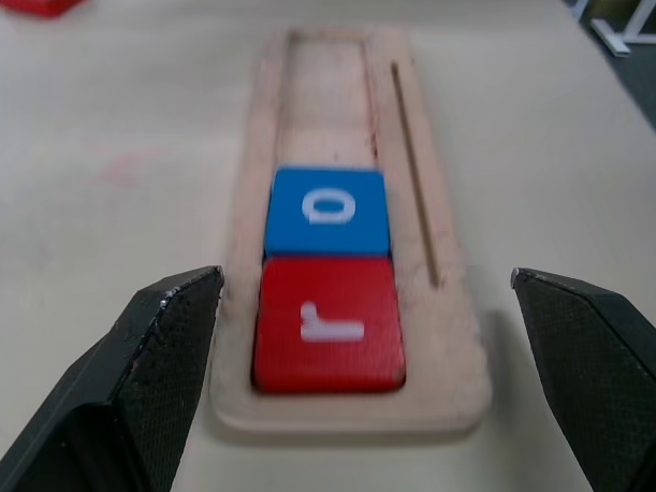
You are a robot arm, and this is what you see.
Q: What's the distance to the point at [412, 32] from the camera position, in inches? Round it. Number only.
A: 8
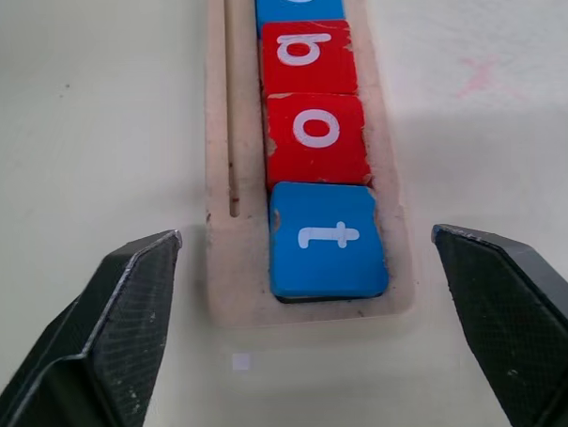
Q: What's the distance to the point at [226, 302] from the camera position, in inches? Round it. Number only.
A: 4
